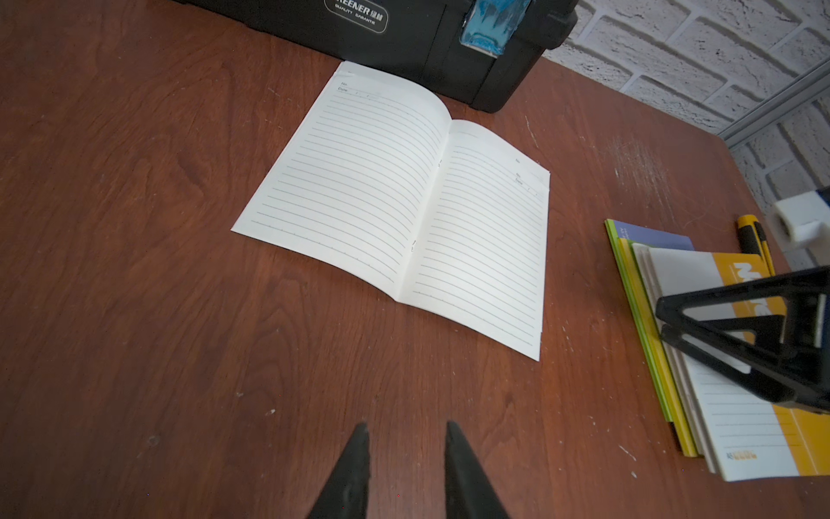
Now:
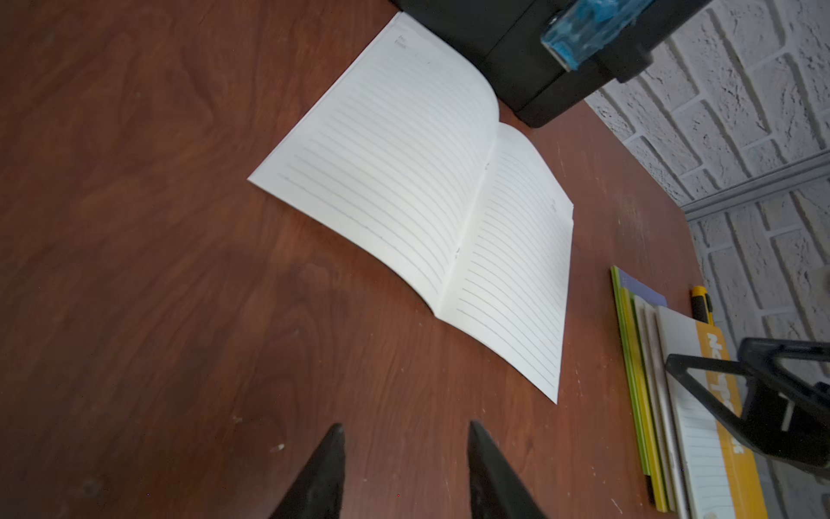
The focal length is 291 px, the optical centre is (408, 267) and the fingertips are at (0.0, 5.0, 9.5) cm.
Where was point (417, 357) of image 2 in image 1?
[381, 336]
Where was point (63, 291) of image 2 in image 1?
[126, 326]
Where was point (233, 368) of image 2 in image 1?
[233, 360]
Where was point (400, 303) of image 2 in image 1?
[363, 296]
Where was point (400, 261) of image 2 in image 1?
[355, 265]
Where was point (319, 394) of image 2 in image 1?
[299, 372]
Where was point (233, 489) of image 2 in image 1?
[241, 441]
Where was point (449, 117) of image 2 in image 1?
[392, 134]
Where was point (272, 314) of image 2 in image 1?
[258, 320]
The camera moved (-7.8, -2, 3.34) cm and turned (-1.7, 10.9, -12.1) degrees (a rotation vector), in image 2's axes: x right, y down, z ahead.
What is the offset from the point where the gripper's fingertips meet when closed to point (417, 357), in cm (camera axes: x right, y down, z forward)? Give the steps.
Same point in image 1: (381, 336)
Lens distortion: small
Without the rotation = (381, 336) rotated by (1.7, -10.9, 12.1) degrees = (311, 316)
Disparity in x = 311 - 417 = -106 px
Pixels from centre = 311 - 408 = -97 px
Depth = (focal length * move right - pixels from centre * move ahead) / disparity = (291 * (-7.8) - (-97) * 3.34) / (-106) = (-2269.8 - (-323.98)) / (-106) = -1945.82 / (-106) = 18.4 cm
Right of the camera ~ 0.5 cm
Down from the camera ~ 5.3 cm
Offset = (right, down, depth) - fingertips = (0.5, 5.3, 18.4) - (0.0, 5.0, 9.5) = (0.5, 0.3, 8.9) cm
Between the fingers? no
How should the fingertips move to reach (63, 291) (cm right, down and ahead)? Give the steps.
Same point in image 1: (126, 326)
Lens distortion: small
Without the rotation = (126, 326) rotated by (1.7, -10.9, 12.1) degrees = (-14, 249)
Disparity in x = -14 - 63 = -77 px
Pixels from centre = -14 - 408 = -422 px
Depth = (focal length * move right - pixels from centre * move ahead) / disparity = (291 * (-7.8) - (-422) * 3.34) / (-77) = (-2269.8 - (-1409.48)) / (-77) = -860.32 / (-77) = 11.2 cm
Right of the camera = (x - centre x) * depth / focal length = (63 - 408) * 11.2 / 291 = -13.3 cm
Down from the camera = (y - centre y) * depth / focal length = (291 - 267) * 11.2 / 291 = 0.9 cm
Offset = (right, down, depth) - fingertips = (-13.3, 0.9, 11.2) - (0.0, 5.0, 9.5) = (-13.3, -4.1, 1.7) cm
Between the fingers? no
